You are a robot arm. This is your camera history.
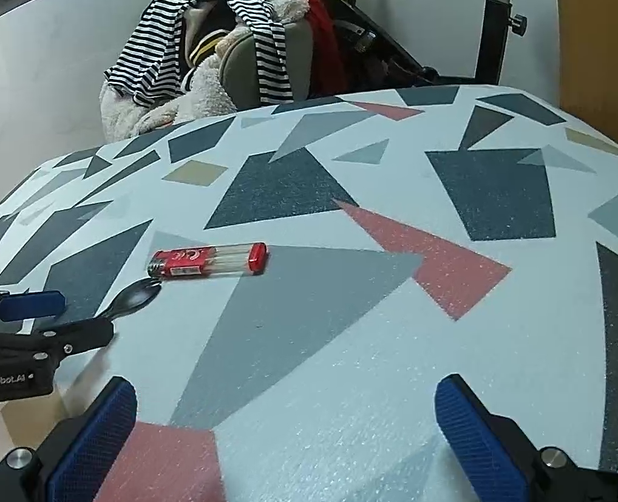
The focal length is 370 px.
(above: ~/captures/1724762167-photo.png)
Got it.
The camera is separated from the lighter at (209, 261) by 23.4 centimetres.
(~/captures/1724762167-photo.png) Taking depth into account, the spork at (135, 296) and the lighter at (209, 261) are 5.7 centimetres apart.
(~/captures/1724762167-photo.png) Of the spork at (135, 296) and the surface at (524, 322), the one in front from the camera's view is the surface at (524, 322).
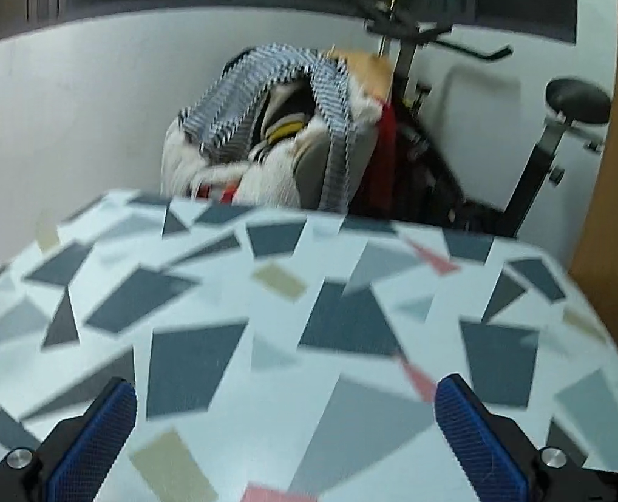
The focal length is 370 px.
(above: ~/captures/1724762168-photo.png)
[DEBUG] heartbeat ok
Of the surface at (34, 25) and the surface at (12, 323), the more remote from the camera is the surface at (34, 25).
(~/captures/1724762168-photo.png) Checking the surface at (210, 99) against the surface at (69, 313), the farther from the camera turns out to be the surface at (210, 99).
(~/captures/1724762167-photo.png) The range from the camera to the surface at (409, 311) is 18.1 centimetres.
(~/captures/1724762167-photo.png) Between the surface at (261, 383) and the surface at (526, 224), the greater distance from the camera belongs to the surface at (526, 224).
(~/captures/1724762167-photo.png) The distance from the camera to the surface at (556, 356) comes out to 13.9 centimetres.
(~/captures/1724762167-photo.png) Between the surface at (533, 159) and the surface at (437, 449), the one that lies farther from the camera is the surface at (533, 159).
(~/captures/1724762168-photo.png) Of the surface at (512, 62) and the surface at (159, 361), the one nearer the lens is the surface at (159, 361).
